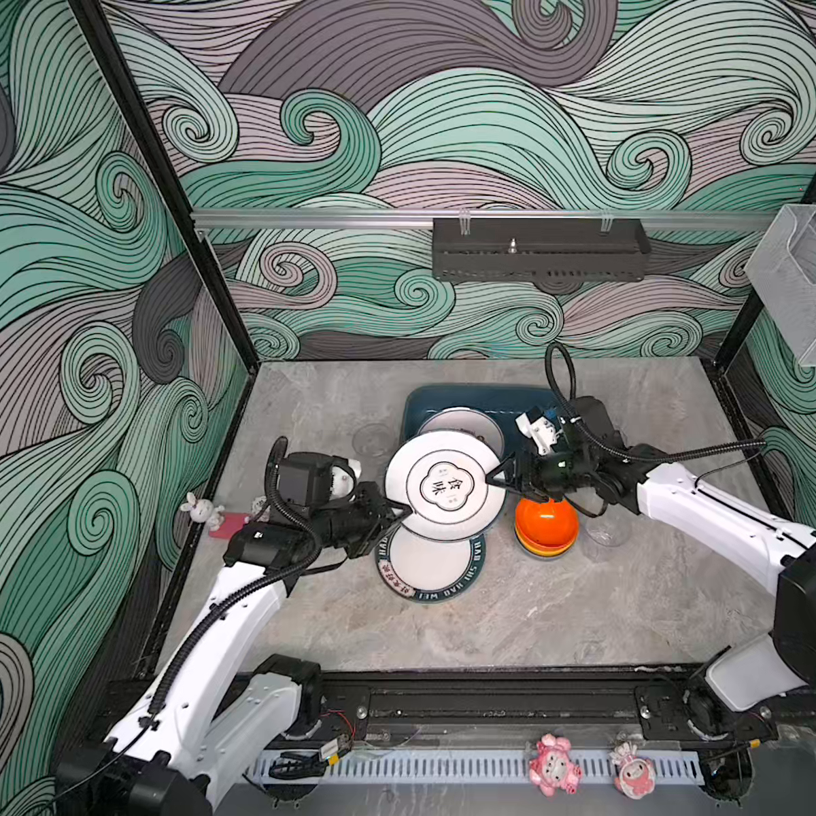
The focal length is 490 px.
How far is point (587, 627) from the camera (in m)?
0.836
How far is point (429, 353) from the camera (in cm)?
127.9
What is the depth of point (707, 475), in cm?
56.0
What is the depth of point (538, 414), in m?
0.795
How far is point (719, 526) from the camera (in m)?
0.515
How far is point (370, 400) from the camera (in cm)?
117.4
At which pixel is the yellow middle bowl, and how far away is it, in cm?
(540, 552), 86.2 cm
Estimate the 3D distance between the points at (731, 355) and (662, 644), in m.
0.755
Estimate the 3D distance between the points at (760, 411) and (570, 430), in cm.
70.8
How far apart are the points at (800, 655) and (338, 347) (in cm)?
107.9
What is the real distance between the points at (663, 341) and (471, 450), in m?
0.690
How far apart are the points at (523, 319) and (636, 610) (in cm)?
68.4
